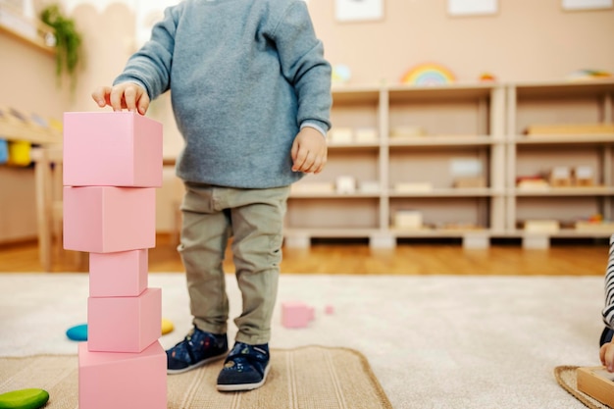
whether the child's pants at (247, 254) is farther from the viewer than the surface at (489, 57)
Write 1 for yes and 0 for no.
0
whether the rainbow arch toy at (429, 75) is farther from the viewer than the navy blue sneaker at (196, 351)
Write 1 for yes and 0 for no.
1
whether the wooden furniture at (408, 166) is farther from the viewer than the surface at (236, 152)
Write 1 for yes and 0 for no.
1
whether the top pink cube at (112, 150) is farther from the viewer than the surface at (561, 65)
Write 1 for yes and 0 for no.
0
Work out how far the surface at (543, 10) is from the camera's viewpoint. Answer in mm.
around 3511 mm
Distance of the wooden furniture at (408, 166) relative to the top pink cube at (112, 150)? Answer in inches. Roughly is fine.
around 108 in
